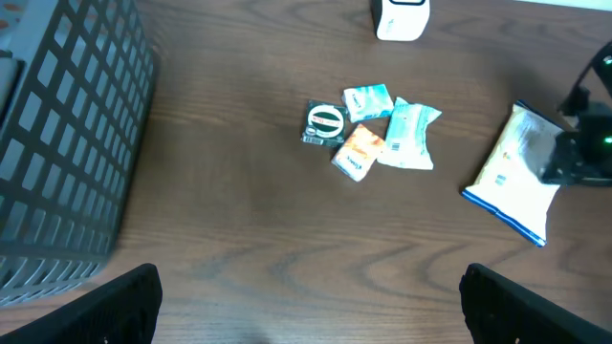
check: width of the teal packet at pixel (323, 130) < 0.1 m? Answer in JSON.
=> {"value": true}
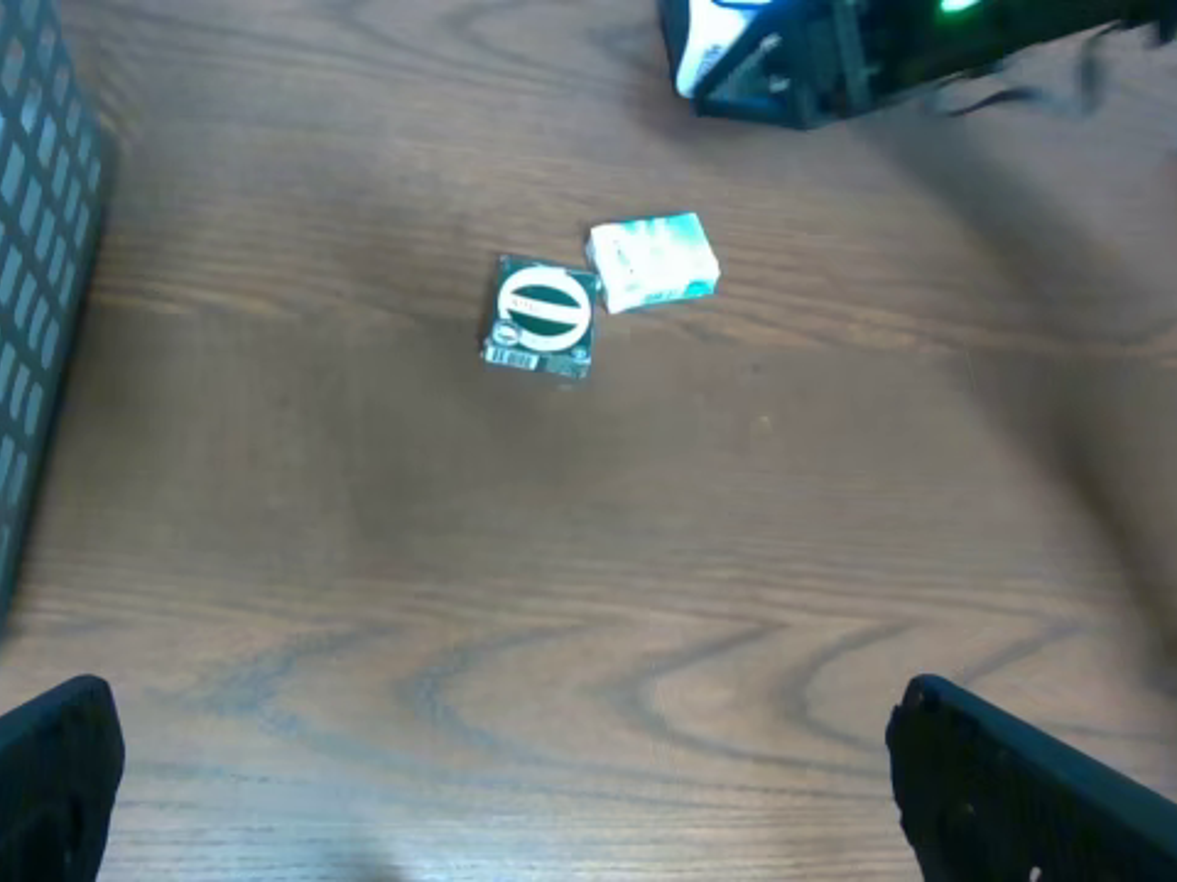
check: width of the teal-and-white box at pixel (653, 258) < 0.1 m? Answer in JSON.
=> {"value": true}
